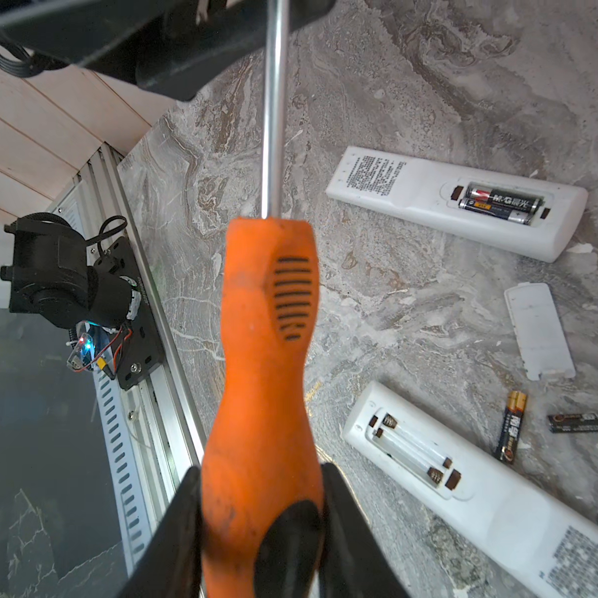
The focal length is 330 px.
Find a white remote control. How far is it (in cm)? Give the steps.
Pixel: (521, 215)
Endpoints: (446, 231), (464, 166)
Size in pixels = √((464 - 446)² + (231 - 166)²) = 67 px
True size ≈ 4.9 cm
Depth = focal length × true size / size in pixels = 330 × 4.9 / 67 = 24.1 cm
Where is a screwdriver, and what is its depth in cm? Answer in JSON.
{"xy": [262, 482], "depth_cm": 6.7}
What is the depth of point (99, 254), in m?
0.49
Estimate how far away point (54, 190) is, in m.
0.62
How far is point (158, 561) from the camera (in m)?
0.06
